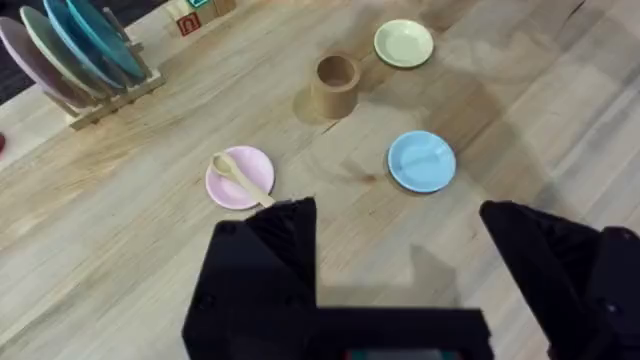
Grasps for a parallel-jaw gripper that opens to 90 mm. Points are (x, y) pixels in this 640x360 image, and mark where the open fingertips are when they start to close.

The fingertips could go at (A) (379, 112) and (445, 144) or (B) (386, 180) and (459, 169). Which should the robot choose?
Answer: B

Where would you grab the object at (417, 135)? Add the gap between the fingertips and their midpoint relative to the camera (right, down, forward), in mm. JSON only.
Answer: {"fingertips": [[387, 144], [453, 183]], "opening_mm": 90, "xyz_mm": [123, -24, 436]}

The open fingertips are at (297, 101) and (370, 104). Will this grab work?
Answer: Yes

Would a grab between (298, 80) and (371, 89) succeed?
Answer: Yes

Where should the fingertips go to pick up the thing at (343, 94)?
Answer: [[302, 85], [366, 89]]

